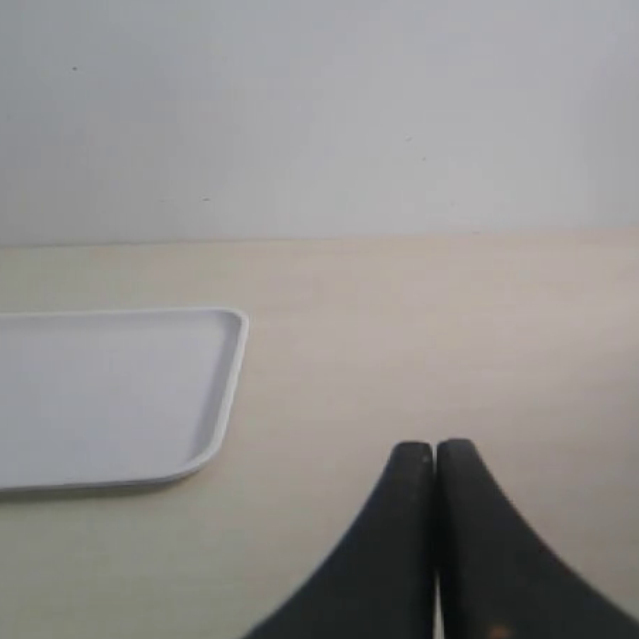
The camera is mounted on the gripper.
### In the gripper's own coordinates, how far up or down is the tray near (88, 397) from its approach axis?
Down: 5.7in.

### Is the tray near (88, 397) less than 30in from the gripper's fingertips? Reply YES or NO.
YES.

